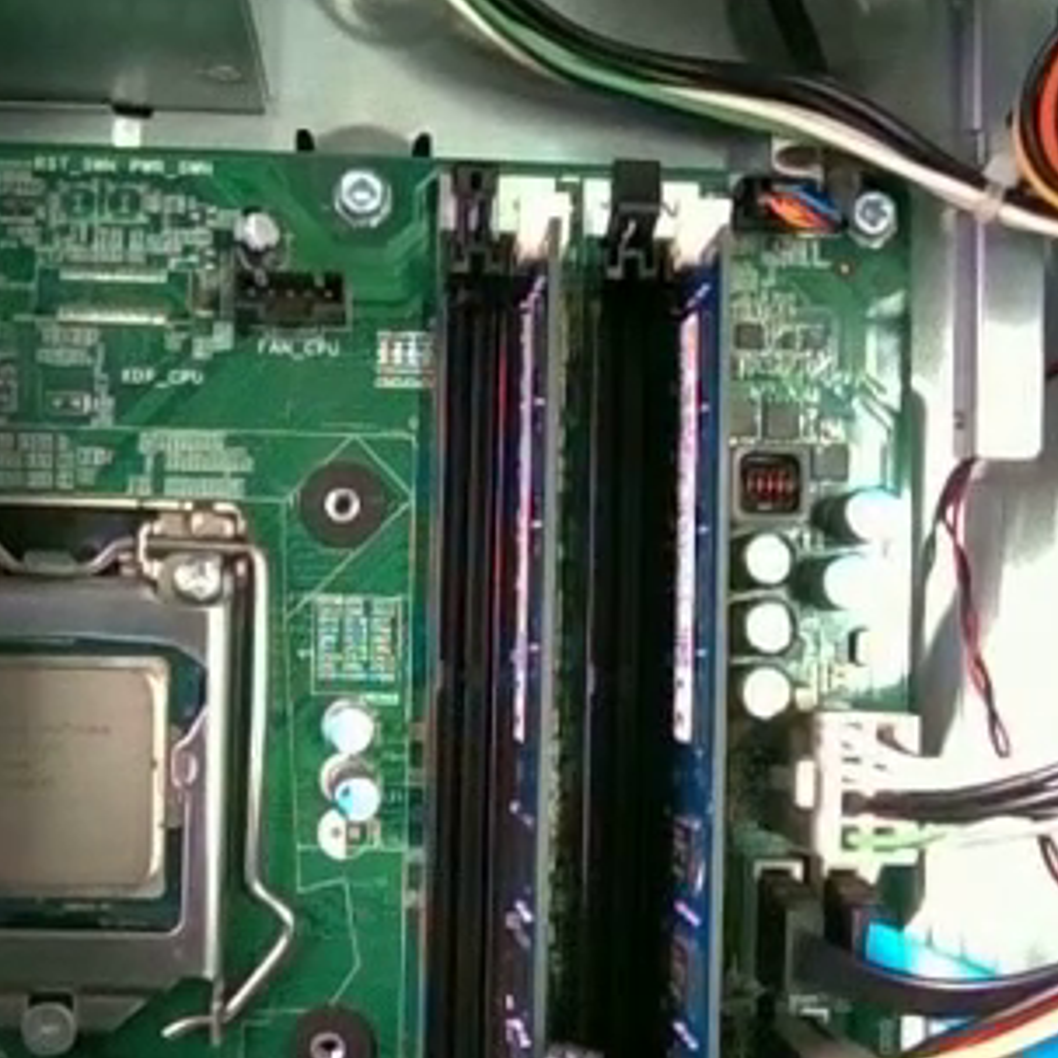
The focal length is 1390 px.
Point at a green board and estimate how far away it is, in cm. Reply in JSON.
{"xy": [12, 322], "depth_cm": 19.2}
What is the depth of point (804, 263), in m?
0.196
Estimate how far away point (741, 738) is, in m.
0.187
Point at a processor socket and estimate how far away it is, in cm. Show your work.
Position in the image: (54, 741)
Edges: (51, 900), (56, 659)
Size in the image = √((56 − 51)² + (900 − 659)²) = 241 px
Real size ≈ 3.2 cm
Distance from the camera = focal length × real size / size in the image = 1390 × 3.2 / 241 = 18.5 cm
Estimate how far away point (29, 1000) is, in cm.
18.6
